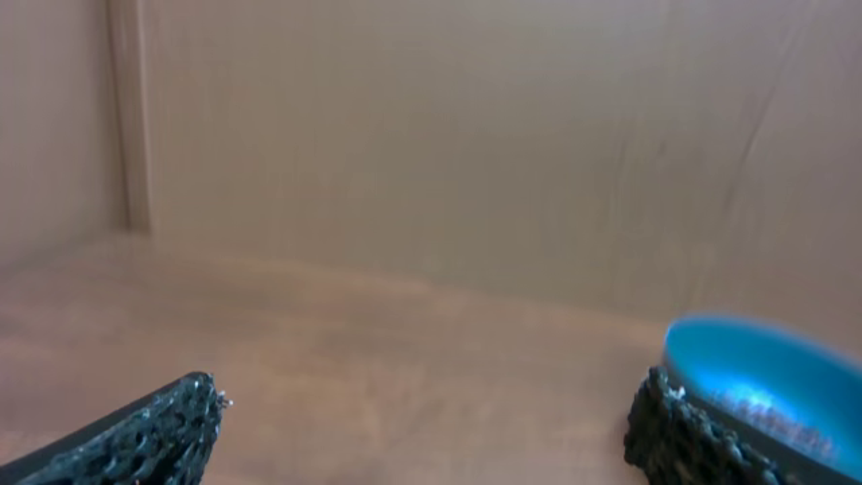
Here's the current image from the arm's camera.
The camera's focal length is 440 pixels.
The lateral move that lines the hand up with the blue bowl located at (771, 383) is 30.6 cm right.
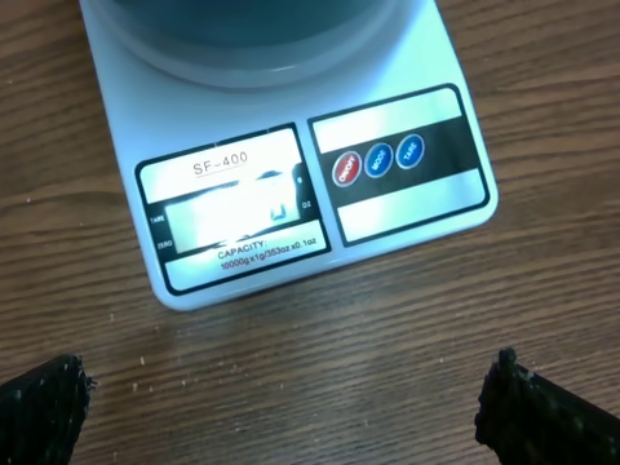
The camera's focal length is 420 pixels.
The lateral move that lines the hand up with the scale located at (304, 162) is 0.6 cm right.
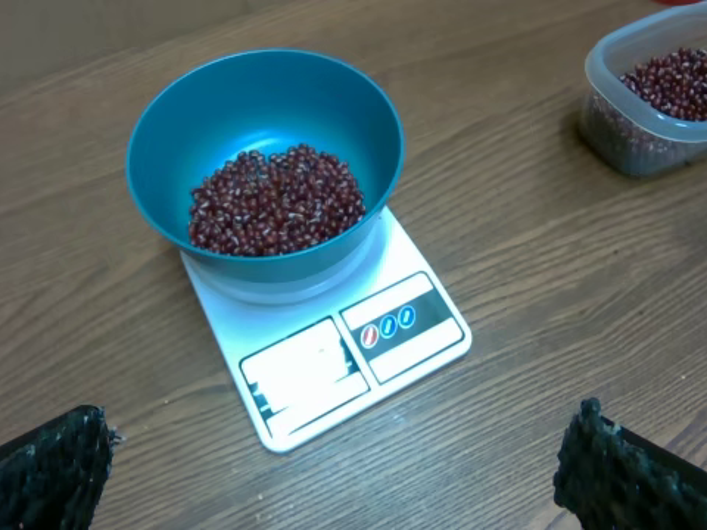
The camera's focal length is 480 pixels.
The lateral move that lines the hand up with the blue bowl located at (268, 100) is 5.5 cm left.
